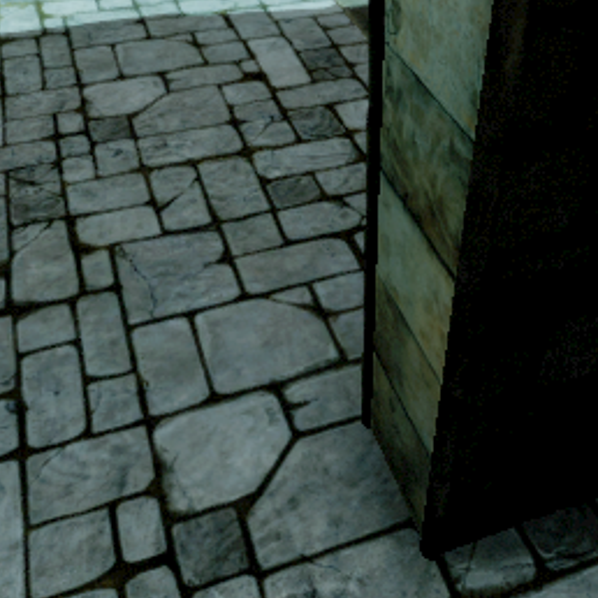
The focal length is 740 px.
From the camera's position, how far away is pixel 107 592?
3868mm

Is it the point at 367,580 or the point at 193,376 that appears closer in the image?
the point at 367,580

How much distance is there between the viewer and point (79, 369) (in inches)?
195

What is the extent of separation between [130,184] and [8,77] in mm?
2412

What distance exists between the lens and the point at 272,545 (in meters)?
3.97

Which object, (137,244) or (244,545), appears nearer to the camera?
(244,545)

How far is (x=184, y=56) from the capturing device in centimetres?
804

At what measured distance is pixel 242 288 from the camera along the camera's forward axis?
5414 millimetres

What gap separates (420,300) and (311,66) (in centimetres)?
540

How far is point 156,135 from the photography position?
22.7ft

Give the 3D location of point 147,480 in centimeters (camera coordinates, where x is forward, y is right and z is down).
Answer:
(431, -83, 102)

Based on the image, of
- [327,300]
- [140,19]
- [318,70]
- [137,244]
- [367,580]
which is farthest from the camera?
[140,19]

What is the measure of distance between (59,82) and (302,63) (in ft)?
8.04

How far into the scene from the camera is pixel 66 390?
4.83 m

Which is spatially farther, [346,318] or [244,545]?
[346,318]

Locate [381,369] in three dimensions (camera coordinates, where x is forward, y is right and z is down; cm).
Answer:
(393, 46, 38)

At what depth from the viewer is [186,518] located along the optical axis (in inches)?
163

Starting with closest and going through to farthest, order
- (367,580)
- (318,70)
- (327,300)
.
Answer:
(367,580)
(327,300)
(318,70)

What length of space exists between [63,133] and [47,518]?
3972 millimetres

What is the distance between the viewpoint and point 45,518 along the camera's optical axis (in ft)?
13.7

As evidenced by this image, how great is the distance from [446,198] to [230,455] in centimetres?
242

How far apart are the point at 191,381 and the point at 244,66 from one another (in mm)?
4237

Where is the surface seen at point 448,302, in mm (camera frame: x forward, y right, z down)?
(2757, 577, 13)
